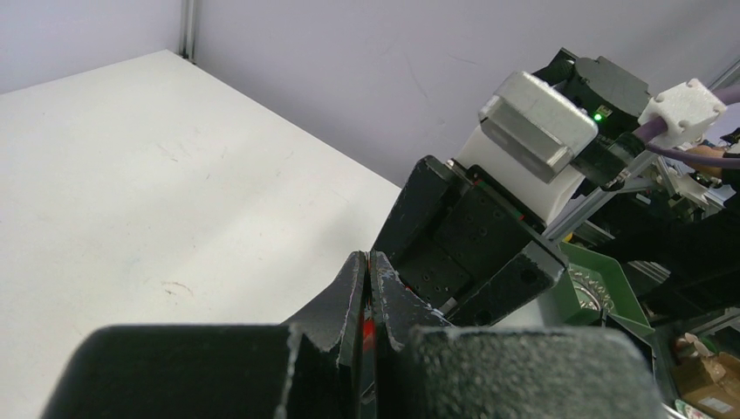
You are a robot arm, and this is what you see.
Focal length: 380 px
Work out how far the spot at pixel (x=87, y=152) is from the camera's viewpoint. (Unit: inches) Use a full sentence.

Seen from the camera, the spot at pixel (x=87, y=152) lies at a depth of 24.8 inches.

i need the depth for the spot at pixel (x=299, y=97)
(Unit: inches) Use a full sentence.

The z-distance from the camera to the spot at pixel (x=299, y=97) is 36.8 inches.

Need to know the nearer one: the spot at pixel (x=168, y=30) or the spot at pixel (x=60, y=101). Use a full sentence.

The spot at pixel (x=168, y=30) and the spot at pixel (x=60, y=101) differ in depth, and the closer of them is the spot at pixel (x=60, y=101).

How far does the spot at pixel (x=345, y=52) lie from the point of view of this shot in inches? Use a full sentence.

The camera is separated from the spot at pixel (x=345, y=52) by 32.9 inches.

